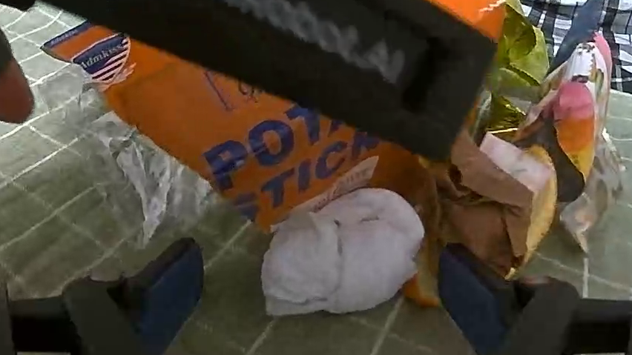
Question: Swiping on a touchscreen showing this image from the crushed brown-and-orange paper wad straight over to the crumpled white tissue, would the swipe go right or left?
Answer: left

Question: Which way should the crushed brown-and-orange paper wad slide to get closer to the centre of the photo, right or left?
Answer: left

